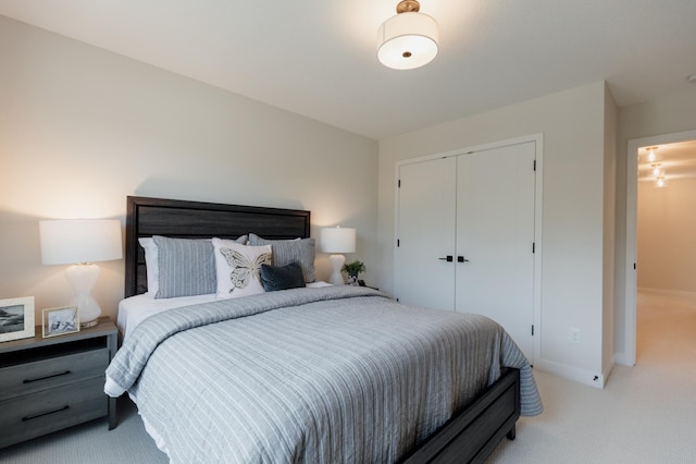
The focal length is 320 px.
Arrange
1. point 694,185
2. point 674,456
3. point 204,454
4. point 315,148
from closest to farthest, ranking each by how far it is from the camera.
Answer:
point 204,454, point 674,456, point 315,148, point 694,185

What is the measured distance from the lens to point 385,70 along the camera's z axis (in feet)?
8.05

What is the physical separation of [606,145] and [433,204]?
1.63 meters

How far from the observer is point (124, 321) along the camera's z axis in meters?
2.11

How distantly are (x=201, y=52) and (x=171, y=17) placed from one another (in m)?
0.36

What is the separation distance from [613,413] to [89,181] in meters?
3.95

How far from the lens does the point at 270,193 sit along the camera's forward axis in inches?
126

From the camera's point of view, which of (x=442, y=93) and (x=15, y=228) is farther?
(x=442, y=93)

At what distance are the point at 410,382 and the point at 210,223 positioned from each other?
83.3 inches

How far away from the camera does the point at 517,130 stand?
308 centimetres

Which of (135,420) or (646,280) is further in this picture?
(646,280)

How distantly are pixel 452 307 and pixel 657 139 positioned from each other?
7.99 feet

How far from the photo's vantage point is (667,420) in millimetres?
2092

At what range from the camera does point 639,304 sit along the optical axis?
5.41m

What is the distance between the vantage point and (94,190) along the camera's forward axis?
2.24 metres

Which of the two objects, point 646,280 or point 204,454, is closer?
point 204,454

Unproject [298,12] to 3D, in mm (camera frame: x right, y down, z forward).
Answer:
(-284, -1258, 1844)

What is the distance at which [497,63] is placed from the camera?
2.35m

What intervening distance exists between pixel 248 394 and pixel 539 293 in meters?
2.84

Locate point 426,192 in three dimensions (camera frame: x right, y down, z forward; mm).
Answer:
(934, -470, 3805)

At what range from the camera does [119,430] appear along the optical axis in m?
1.91

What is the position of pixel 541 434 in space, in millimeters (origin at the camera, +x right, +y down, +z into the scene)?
(1173, 1226, 1951)

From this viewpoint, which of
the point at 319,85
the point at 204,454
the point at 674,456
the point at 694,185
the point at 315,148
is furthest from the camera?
the point at 694,185
